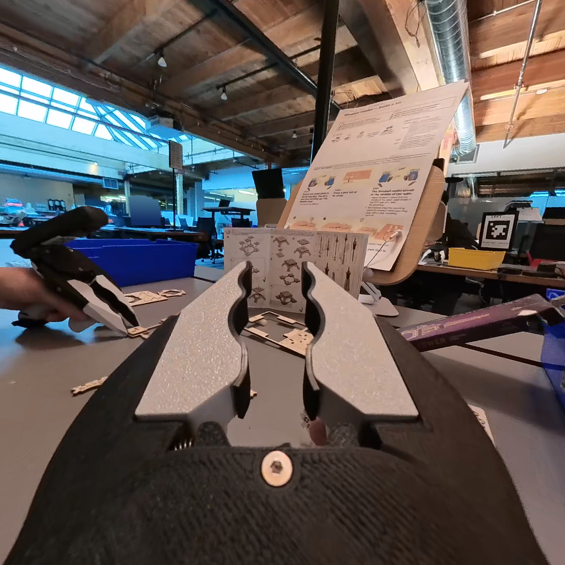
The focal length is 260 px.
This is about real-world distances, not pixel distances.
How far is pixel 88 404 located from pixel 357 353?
73 mm

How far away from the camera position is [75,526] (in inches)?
1.62

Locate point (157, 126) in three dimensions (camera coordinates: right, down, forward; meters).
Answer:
(-2.374, -2.939, 4.954)

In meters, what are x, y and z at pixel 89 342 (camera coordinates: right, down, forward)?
(-0.257, 0.081, 0.341)

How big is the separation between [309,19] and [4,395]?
4.417m

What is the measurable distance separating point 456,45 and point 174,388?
12.583 feet

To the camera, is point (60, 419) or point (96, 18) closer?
point (60, 419)

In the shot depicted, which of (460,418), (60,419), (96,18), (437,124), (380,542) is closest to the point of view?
(380,542)

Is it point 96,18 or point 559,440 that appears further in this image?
point 96,18

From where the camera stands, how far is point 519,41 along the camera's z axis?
3084mm

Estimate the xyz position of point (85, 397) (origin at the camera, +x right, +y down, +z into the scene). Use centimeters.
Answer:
(-18.3, 10.7, 23.7)

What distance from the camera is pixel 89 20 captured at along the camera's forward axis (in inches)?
138.47

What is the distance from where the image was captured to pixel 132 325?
1.309ft

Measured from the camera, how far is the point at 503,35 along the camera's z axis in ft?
10.318

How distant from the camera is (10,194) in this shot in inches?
192.55

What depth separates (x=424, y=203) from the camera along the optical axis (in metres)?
0.457

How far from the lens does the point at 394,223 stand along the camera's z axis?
0.474 meters

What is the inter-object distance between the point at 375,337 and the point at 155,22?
5143mm

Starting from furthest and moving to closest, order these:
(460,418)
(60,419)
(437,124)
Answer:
(437,124) > (60,419) > (460,418)

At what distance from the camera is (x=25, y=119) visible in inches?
190.56

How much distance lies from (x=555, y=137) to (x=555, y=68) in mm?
1933

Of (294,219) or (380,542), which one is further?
(294,219)

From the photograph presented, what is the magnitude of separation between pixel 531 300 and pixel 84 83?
6.387m
